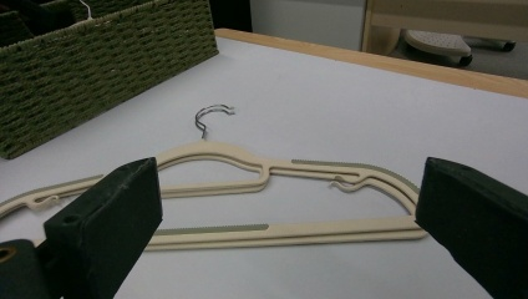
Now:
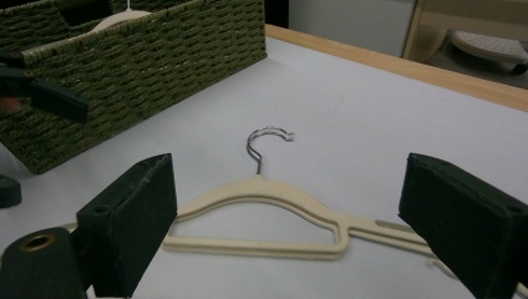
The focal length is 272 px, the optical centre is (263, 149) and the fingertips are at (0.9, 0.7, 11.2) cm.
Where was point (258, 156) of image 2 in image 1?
[203, 126]
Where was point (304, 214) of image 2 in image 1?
[237, 163]
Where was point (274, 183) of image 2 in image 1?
[213, 143]
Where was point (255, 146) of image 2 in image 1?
[202, 120]
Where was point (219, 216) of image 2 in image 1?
[169, 172]
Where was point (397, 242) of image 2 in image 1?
[308, 173]
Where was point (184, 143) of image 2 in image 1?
[143, 125]
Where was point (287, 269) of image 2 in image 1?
[219, 201]
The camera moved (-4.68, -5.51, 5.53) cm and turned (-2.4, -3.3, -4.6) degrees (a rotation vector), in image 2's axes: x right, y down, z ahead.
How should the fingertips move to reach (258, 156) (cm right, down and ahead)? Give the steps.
Same point in image 1: (203, 126)
Lens distortion: small
Corrected for the turn = (203, 126) rotated by (2.4, 3.3, 4.6) degrees = (221, 111)
Shift in y = 111 - 156 = -45 px
Pixels from centre = 111 - 149 = -38 px
Depth = (focal length × move down - pixels from centre × move ahead) / shift = (272 × (-5.51) - (-38) × 5.53) / (-45) = (-1498.72 - (-210.14)) / (-45) = -1288.58 / (-45) = 28.6 cm
Right of the camera = (x - centre x) × depth / focal length = (258 - 263) × 28.6 / 272 = -0.5 cm
Down from the camera = (y - centre y) × depth / focal length = (156 - 149) × 28.6 / 272 = 0.7 cm
Offset = (right, down, depth) - fingertips = (-0.5, 0.7, 28.6) - (0.9, 0.7, 11.2) = (-1.4, 0.0, 17.4) cm
If I closed now, would that point be between the fingertips? no
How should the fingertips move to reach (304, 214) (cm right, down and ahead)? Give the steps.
Same point in image 1: (237, 163)
Lens distortion: small
Corrected for the turn = (237, 163) rotated by (2.4, 3.3, 4.6) degrees = (252, 150)
Shift in y = 150 - 214 = -64 px
Pixels from centre = 150 - 149 = 1 px
Depth = (focal length × move down - pixels from centre × move ahead) / shift = (272 × (-5.51) - 1 × 5.53) / (-64) = (-1498.72 - 5.53) / (-64) = -1504.25 / (-64) = 23.5 cm
Right of the camera = (x - centre x) × depth / focal length = (304 - 263) × 23.5 / 272 = 3.5 cm
Down from the camera = (y - centre y) × depth / focal length = (214 - 149) × 23.5 / 272 = 5.6 cm
Offset = (right, down, depth) - fingertips = (3.5, 5.6, 23.5) - (0.9, 0.7, 11.2) = (2.6, 4.9, 12.3) cm
If I closed now, would that point be between the fingertips? no
